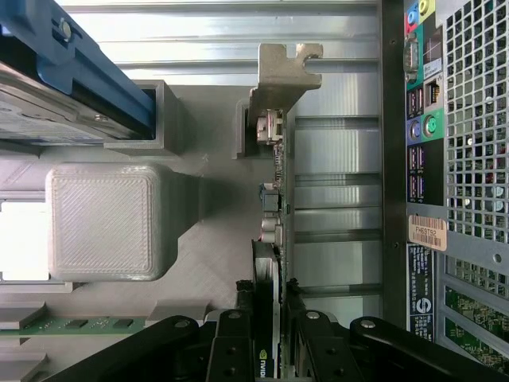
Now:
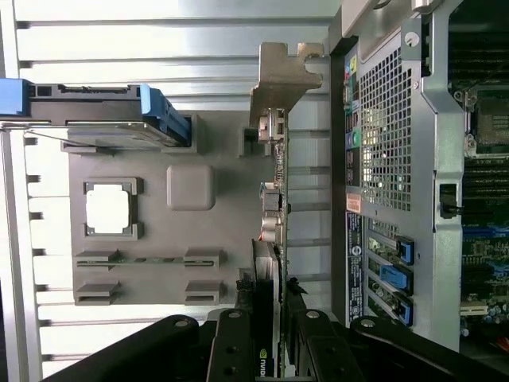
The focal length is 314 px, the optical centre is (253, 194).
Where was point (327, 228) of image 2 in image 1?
[374, 269]
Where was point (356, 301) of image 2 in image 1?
out of view
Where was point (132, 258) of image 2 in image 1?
[66, 319]
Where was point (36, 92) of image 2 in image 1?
out of view
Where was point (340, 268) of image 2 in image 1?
hidden
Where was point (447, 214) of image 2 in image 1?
out of view
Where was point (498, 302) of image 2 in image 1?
out of view
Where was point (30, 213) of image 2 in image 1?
out of view
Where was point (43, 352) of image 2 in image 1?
out of view
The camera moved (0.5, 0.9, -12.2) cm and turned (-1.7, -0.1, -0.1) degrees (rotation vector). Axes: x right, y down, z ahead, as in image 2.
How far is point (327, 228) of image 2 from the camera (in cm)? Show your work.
Match in image 1: (374, 269)
Lens distortion: small
Corrected for the turn = (374, 269) rotated by (1.7, 0.1, 0.1) degrees = (374, 259)
Parallax in x = 374 − 327 = 47 px
Pixels from centre = 374 − 253 = 121 px
Depth = (focal length × move right − pixels from centre × move ahead) ÷ parallax = (314 × 0.5 − 121 × (-12.2)) ÷ 47 = (157 − (-1476.2)) ÷ 47 = 1633.2 ÷ 47 = 34.7 cm
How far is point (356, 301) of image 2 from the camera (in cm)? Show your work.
Match in image 1: out of view, so can't triangulate
Depth ≈ 33.4 cm
